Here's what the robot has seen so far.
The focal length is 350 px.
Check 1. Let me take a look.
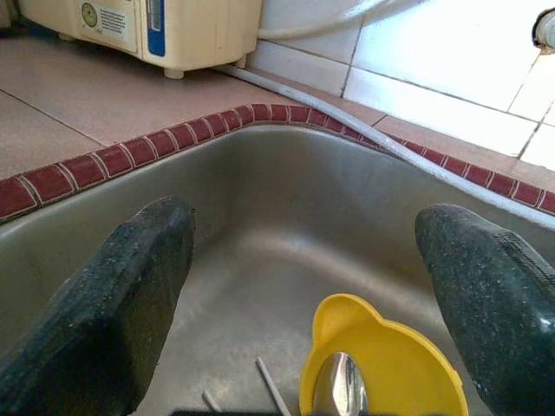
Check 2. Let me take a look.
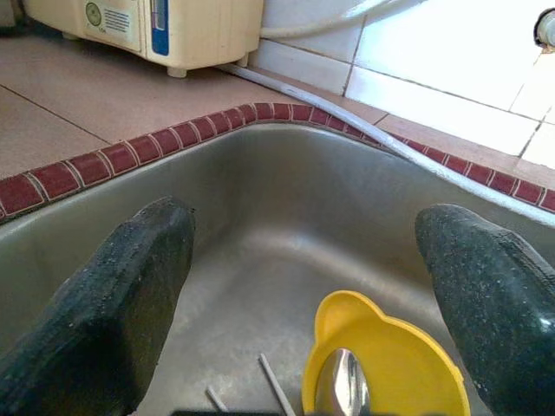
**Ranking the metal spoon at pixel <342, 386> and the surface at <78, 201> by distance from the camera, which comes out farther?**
the metal spoon at pixel <342, 386>

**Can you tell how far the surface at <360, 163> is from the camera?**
0.318 meters

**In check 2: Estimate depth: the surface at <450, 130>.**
0.356 meters

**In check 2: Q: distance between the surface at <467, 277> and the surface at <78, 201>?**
0.186 meters

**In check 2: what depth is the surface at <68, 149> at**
0.204 meters

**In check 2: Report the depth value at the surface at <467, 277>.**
0.074 meters

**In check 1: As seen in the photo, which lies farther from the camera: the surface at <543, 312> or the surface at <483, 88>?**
the surface at <483, 88>

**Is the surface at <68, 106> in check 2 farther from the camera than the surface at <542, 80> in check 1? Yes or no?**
no

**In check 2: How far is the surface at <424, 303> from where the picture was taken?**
0.327 meters

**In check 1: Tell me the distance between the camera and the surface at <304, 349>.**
0.290 meters

